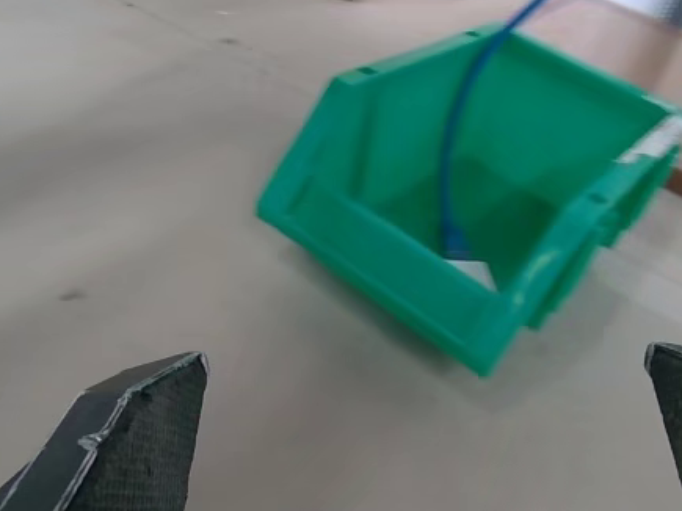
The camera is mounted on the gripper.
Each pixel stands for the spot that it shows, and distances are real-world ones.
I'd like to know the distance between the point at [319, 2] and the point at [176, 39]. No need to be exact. 15 cm
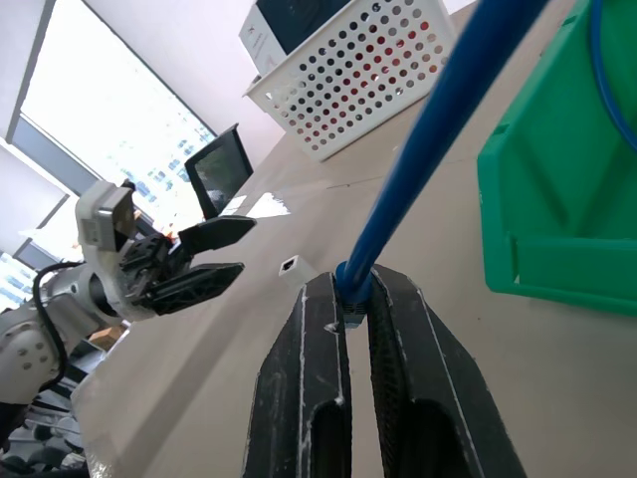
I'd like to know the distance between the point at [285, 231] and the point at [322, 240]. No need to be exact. 9 cm
